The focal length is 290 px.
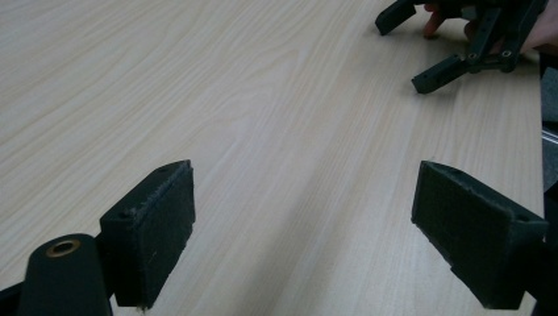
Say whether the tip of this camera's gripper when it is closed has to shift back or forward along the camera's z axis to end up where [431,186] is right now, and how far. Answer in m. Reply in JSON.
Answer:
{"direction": "back", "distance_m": 0.027}

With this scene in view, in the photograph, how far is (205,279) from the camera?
16.7 centimetres

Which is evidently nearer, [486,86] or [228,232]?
[228,232]

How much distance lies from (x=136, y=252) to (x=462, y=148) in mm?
258

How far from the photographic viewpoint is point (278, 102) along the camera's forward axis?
0.250m

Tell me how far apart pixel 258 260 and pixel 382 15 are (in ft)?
0.913

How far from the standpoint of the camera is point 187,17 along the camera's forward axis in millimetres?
308

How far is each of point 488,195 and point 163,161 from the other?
194 mm

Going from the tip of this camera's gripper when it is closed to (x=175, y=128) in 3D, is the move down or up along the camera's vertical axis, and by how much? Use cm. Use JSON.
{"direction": "up", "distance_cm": 3.1}

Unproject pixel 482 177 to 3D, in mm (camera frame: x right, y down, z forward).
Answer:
(161, 15, 224)

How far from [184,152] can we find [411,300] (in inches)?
7.09

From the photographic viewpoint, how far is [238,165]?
0.694ft

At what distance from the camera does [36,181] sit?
0.629 ft

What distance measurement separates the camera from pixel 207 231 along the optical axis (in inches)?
7.20

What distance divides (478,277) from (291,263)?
12.0cm

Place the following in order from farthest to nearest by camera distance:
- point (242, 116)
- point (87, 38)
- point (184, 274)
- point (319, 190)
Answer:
1. point (87, 38)
2. point (242, 116)
3. point (319, 190)
4. point (184, 274)

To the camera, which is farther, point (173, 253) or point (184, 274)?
point (184, 274)

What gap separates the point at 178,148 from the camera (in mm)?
215

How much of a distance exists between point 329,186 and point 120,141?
0.160 meters

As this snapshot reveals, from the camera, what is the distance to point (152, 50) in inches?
10.79

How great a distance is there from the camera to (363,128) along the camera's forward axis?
0.241 metres

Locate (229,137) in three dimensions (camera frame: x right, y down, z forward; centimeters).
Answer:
(-3.9, -1.6, 22.4)

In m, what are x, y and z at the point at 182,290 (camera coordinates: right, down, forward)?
(-0.056, 0.076, 0.163)

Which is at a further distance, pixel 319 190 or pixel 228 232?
pixel 319 190

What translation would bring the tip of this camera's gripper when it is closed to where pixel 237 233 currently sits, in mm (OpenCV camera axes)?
(-36, 41, 70)

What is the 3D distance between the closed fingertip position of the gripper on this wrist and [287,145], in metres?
0.112

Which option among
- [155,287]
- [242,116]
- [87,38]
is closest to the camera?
[155,287]
